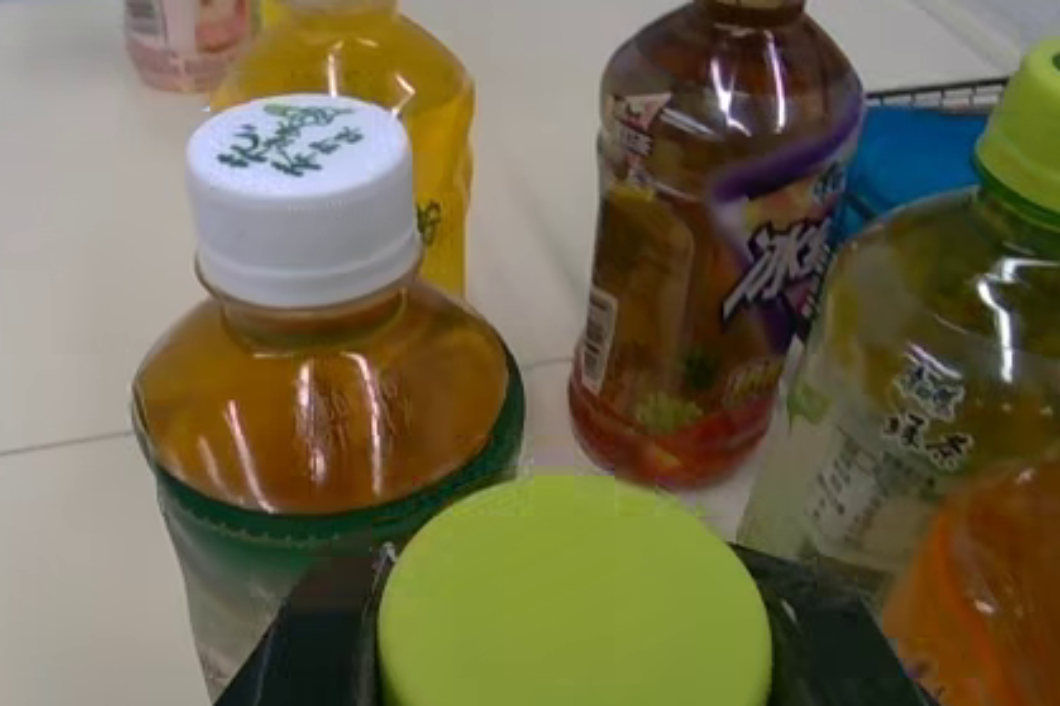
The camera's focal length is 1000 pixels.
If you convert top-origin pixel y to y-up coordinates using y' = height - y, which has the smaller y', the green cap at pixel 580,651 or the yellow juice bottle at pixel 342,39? the green cap
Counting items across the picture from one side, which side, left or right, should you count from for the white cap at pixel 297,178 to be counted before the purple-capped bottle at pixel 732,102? left
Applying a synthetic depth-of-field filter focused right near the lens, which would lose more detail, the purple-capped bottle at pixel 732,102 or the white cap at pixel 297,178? the purple-capped bottle
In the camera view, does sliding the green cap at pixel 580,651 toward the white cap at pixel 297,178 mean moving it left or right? left
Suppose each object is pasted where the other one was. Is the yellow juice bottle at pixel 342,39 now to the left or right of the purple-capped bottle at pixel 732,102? right
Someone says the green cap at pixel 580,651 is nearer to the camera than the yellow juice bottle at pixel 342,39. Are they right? yes
